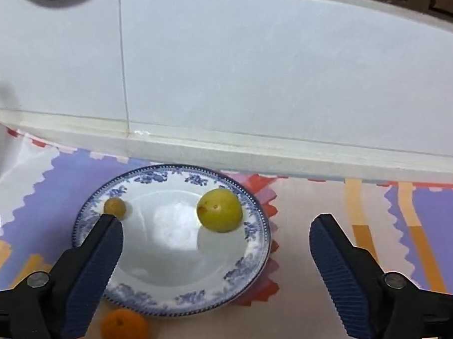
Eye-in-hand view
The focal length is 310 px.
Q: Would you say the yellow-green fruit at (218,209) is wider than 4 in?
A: No
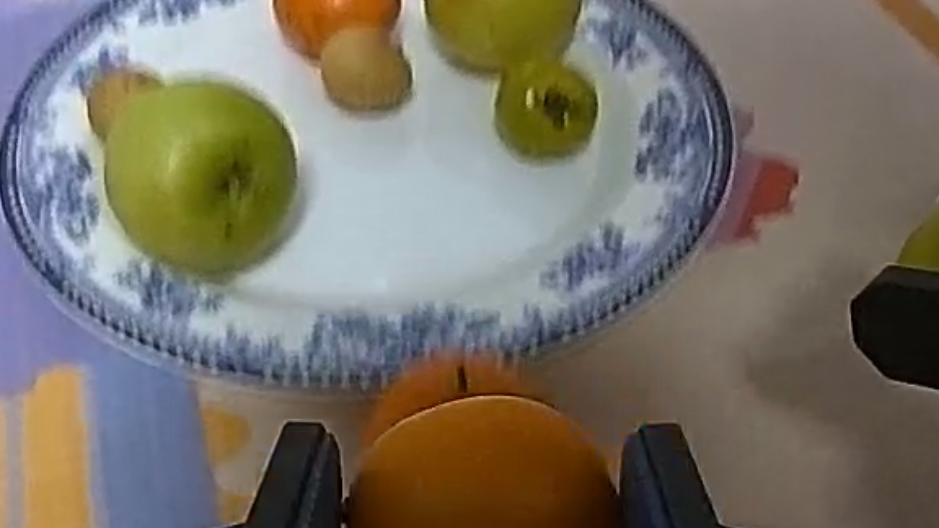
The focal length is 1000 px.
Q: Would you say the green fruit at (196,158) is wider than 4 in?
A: No
